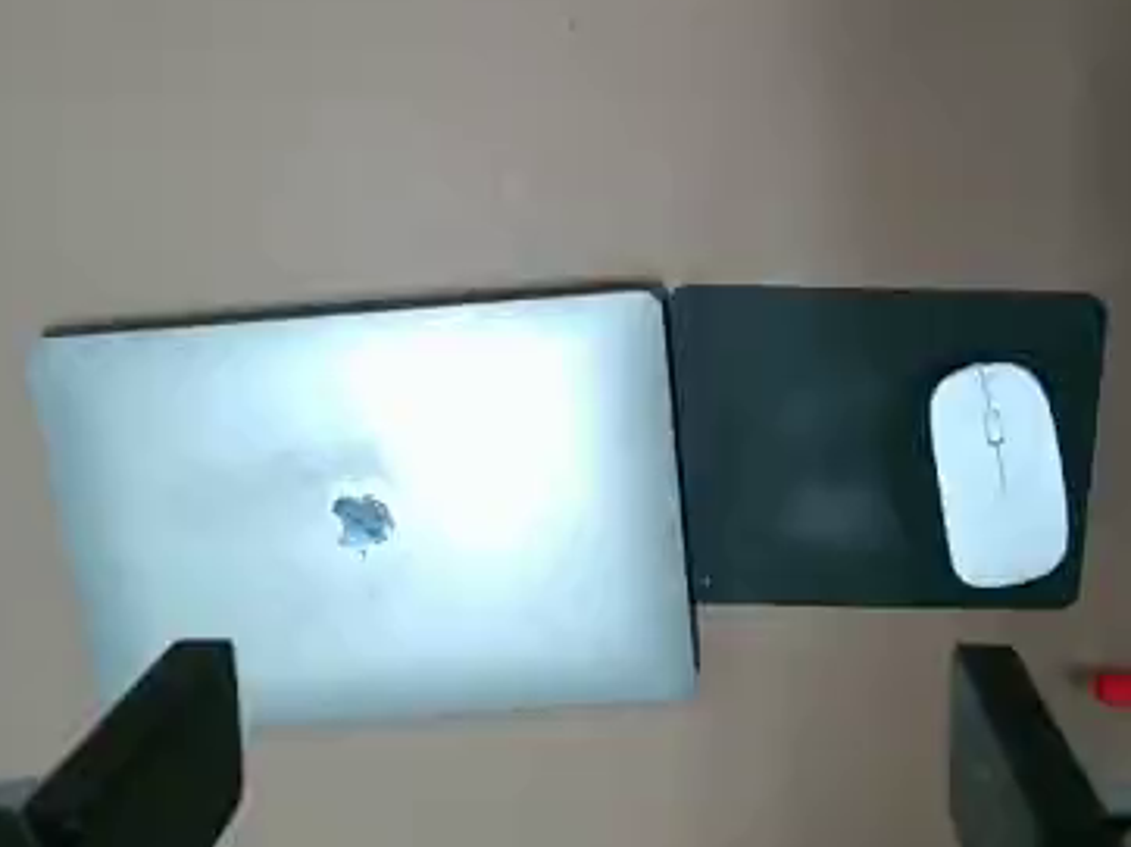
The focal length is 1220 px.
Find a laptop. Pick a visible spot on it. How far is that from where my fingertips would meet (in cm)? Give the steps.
Where the fingertips would meet: pixel (603, 661), depth ≈ 15.6 cm
Laptop: pixel (417, 507), depth ≈ 59.3 cm
Ahead = object depth − fingertip depth = 59.3 − 15.6 = 43.7 cm
Right of the fingertips ≈ -11.4 cm
Down from the fingertips ≈ 6.7 cm
Straight-line distance = √(ahead² + right² + down²) = √(43.7² + (-11.4)² + 6.7²) = 45.7 cm
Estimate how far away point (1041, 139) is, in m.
0.560
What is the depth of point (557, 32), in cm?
55.3
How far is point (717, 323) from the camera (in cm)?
57.9
